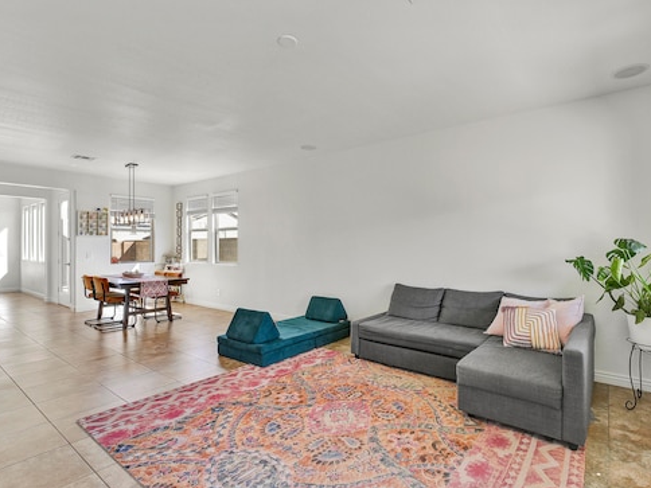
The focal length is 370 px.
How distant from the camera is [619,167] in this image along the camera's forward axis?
3.24m

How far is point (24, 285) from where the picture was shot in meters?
10.3

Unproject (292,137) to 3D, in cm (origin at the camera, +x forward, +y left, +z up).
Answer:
(487, 41, 140)

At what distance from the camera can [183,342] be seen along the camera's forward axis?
509cm

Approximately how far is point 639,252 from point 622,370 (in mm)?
1109

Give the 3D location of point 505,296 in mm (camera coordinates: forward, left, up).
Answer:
(3724, -1882, -547)

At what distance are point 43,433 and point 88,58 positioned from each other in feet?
8.91

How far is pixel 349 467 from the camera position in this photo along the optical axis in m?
2.16

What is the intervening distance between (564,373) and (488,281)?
179 cm

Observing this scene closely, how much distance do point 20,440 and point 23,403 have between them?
2.37ft

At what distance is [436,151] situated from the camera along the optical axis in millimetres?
4446

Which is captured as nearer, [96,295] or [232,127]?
[232,127]

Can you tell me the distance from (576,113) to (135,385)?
4.98 meters

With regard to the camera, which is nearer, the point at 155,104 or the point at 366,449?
the point at 366,449

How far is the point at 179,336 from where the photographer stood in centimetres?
539

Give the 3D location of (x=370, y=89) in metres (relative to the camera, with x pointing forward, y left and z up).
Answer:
(3.37, -0.43, 1.42)

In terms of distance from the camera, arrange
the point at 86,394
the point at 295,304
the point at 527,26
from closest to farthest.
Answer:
1. the point at 527,26
2. the point at 86,394
3. the point at 295,304

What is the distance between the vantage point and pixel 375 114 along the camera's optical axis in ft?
13.2

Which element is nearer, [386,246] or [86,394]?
[86,394]

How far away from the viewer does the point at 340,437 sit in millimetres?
2501

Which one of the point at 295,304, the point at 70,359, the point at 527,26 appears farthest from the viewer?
the point at 295,304

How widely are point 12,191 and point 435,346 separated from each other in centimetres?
853

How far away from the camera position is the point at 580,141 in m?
3.44
